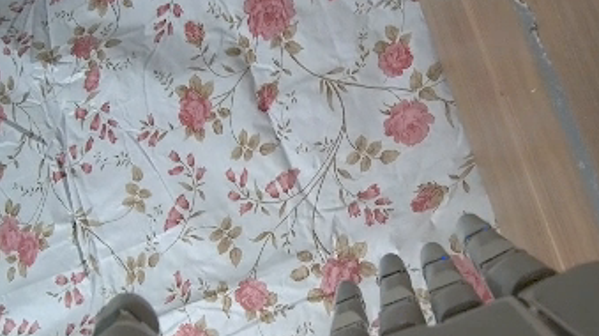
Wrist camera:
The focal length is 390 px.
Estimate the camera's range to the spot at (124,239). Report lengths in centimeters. 64.6 centimeters
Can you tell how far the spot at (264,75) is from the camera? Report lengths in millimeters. 630 millimeters
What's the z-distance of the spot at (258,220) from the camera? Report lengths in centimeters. 57.2 centimeters
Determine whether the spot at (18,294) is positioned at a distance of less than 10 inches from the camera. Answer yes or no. no
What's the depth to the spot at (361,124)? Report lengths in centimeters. 55.2 centimeters
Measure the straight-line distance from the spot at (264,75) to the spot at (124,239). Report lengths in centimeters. 32.1 centimeters
